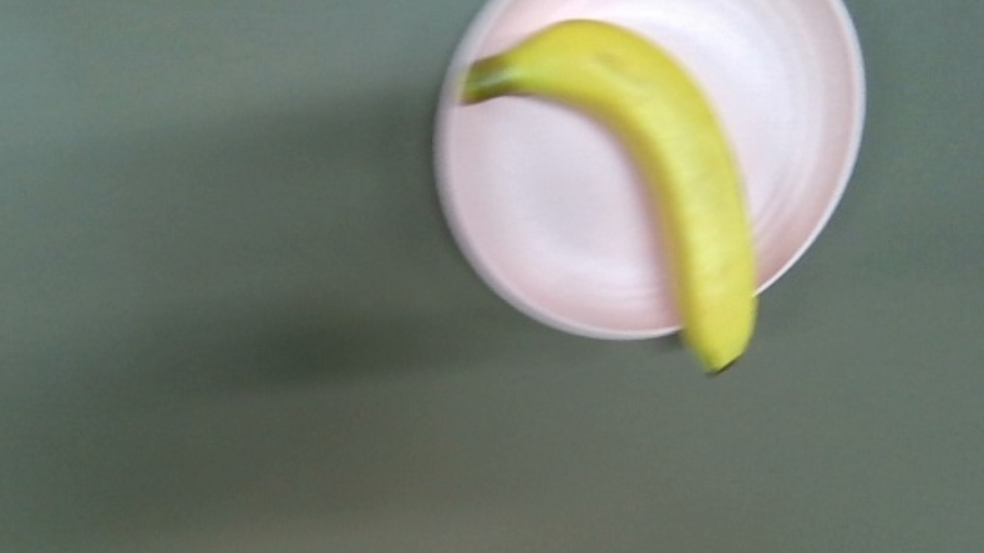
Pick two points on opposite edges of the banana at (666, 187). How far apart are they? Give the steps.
Physical size ≈ 16.0 cm
Endpoints: (530, 36), (755, 286)
Size in the image = sqrt((755 - 530)^2 + (286 - 36)^2) = 336 px
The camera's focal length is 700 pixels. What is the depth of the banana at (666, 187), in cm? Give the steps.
Depth = focal length * physical size / size in the image = 700 * 16.0 / 336 = 33.3 cm
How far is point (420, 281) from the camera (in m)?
0.40
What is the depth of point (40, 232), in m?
0.40
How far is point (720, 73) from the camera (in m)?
0.34
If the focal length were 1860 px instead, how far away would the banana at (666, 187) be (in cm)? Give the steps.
Depth = focal length * physical size / size in the image = 1860 * 16.0 / 336 = 88.6 cm
